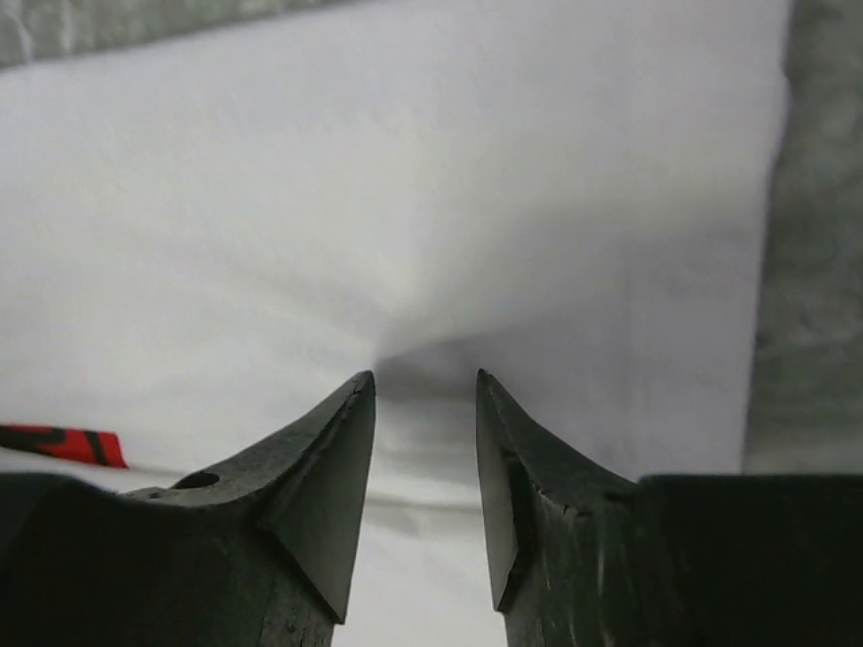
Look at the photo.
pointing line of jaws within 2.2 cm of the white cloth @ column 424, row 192 No
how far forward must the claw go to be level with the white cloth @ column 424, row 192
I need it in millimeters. 32 mm
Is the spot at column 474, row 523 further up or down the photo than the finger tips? Down
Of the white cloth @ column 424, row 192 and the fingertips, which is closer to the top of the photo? The white cloth @ column 424, row 192
